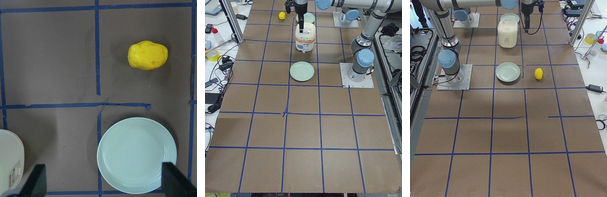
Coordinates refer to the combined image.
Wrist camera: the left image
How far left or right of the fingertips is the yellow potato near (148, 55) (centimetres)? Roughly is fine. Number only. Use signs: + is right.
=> 12
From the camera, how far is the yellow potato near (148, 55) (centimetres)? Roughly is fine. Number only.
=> 42
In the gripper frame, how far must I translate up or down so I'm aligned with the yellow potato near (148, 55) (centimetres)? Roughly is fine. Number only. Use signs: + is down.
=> -13
